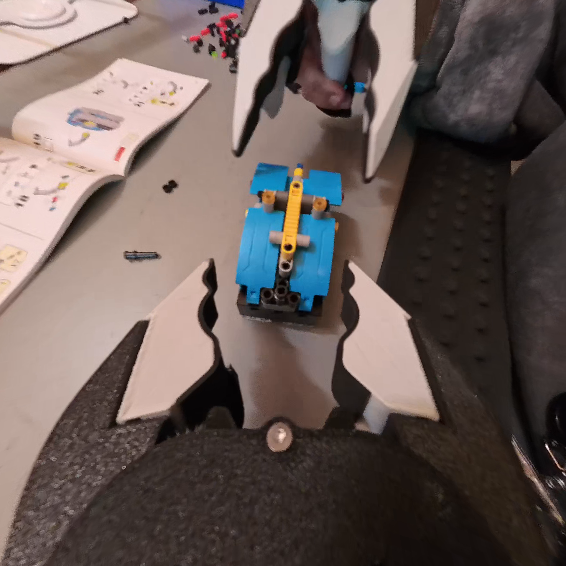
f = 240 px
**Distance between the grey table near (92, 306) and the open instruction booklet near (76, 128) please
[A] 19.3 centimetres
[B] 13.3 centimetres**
[A] 19.3 centimetres

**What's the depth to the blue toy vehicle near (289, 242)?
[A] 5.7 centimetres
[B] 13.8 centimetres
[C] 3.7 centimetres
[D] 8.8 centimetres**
[B] 13.8 centimetres

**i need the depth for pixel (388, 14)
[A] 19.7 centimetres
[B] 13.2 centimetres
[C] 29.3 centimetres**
[B] 13.2 centimetres

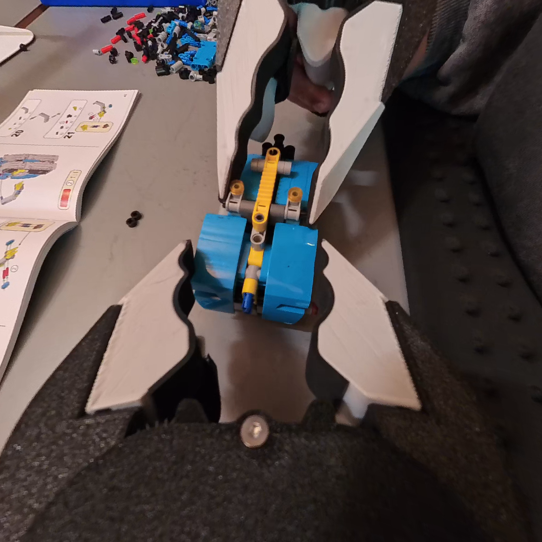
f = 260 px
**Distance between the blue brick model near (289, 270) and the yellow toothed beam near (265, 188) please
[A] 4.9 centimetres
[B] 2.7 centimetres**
[A] 4.9 centimetres

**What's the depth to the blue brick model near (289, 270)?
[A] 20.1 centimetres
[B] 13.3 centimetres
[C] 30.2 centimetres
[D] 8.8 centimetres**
[B] 13.3 centimetres

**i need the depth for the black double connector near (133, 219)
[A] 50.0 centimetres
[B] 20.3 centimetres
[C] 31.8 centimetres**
[B] 20.3 centimetres

